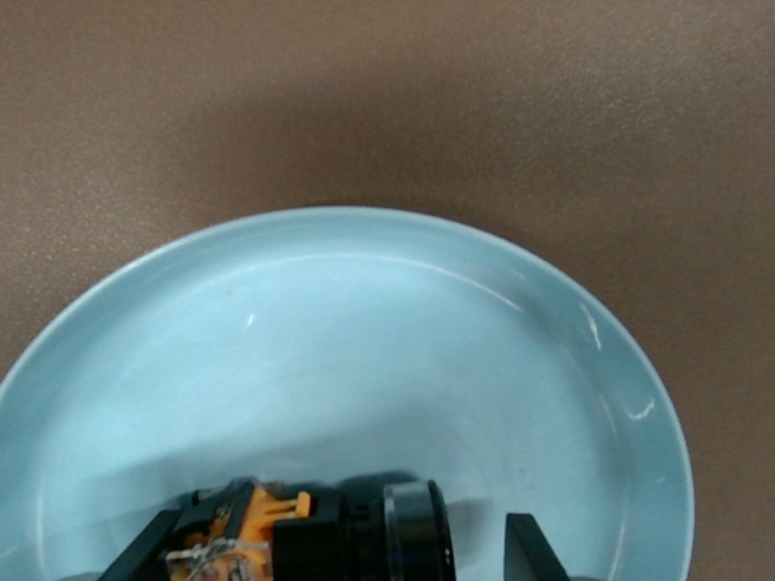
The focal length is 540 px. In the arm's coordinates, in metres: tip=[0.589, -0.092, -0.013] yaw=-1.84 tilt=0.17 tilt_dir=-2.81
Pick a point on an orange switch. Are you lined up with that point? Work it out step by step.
Orange switch: at (308, 576)
Where the gripper would land: (346, 542)
Error right in the picture ≈ -0.010 m
Error up in the picture ≈ 0.017 m, ignoring height (the point only appears below the landing spot because of the viewpoint)
Picture right, in the arm's axes = (cos(yaw), sin(yaw)) = (cos(-1.84), sin(-1.84)) = (-0.266, -0.964)
Picture up, in the arm's axes = (-sin(yaw), cos(yaw)) = (0.964, -0.266)
Move = error right · picture right + error up · picture up = -0.010 · (-0.266, -0.964) + 0.017 · (0.964, -0.266) = (0.019, 0.005) m
Goal = tip + move = (0.589, -0.092) + (0.019, 0.005) = (0.608, -0.087) m
Length of the move = √(0.019² + 0.005²) = 0.01965 m
Lined up (within 0.02 m)? 0.01965 < 0.02, so yes
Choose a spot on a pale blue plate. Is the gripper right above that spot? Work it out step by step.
Pale blue plate: at (347, 334)
Where the gripper would land: (346, 542)
Error right in the picture ≈ 0.002 m
Error up in the picture ≈ 0.069 m
Picture right, in the arm's axes = (cos(yaw), sin(yaw)) = (cos(-1.84), sin(-1.84)) = (-0.266, -0.964)
Picture up, in the arm's axes = (-sin(yaw), cos(yaw)) = (0.964, -0.266)
Move = error right · picture right + error up · picture up = 0.002 · (-0.266, -0.964) + 0.069 · (0.964, -0.266) = (0.066, -0.020) m
Goal = tip + move = (0.589, -0.092) + (0.066, -0.020) = (0.655, -0.112) m
Length of the move = √(0.066² + (-0.020)²) = 0.069 m
Lined up (within 0.02 m)? 0.069 ≥ 0.02, so no
